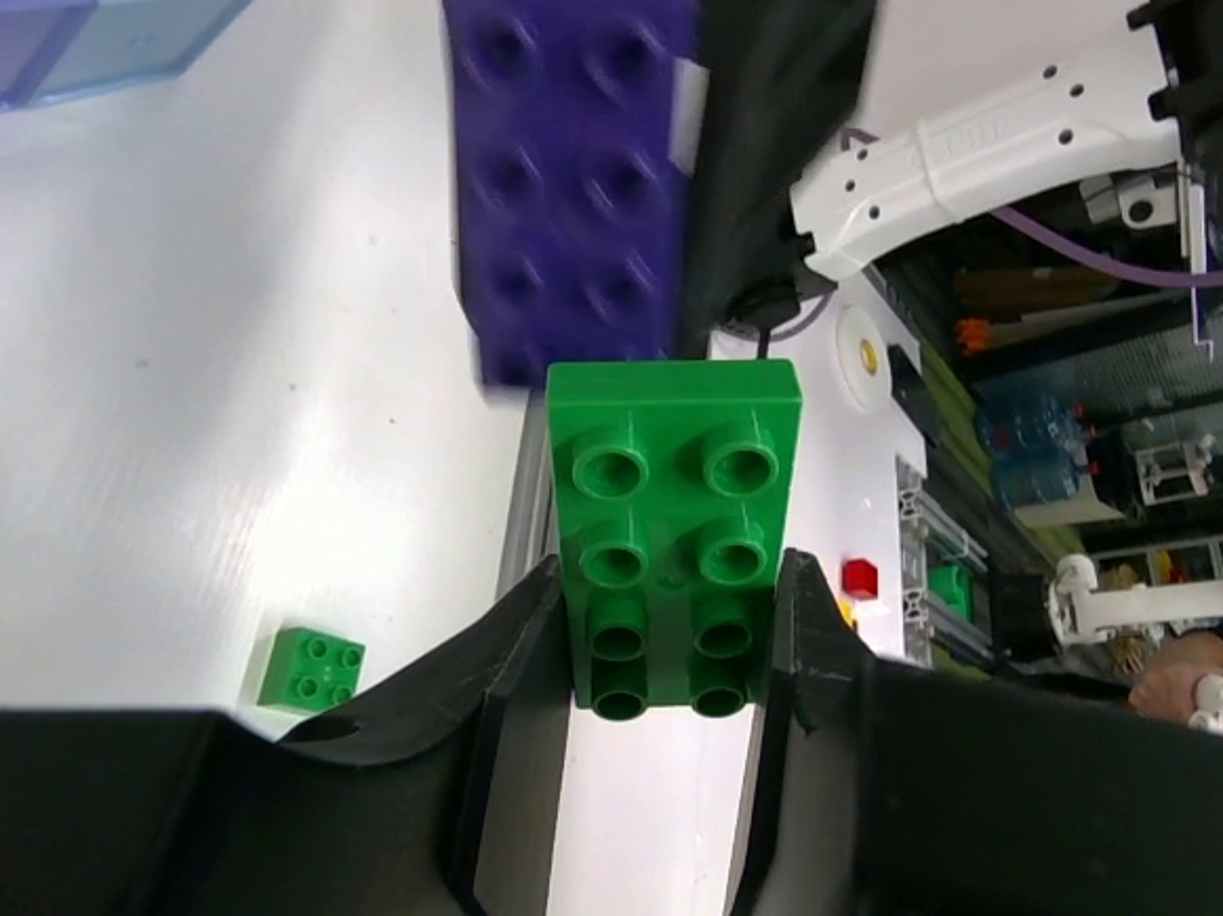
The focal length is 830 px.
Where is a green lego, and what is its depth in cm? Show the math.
Pixel: (670, 451)
Edges: (560, 542), (781, 538)
Apparent span = sqrt((781 - 560)^2 + (542 - 538)^2) = 221 px
Actual span: about 3.1 cm
Distance from the camera = focal length * actual span / apparent span = 830 * 3.1 / 221 = 11.6 cm
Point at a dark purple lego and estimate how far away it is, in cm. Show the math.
Pixel: (571, 192)
Edges: (457, 182), (685, 182)
Apparent span = 685 - 457 = 228 px
Actual span: about 3.3 cm
Distance from the camera = focal length * actual span / apparent span = 830 * 3.3 / 228 = 12.0 cm
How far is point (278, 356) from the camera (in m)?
0.371
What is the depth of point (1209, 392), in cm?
416.5
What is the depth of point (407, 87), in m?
0.468
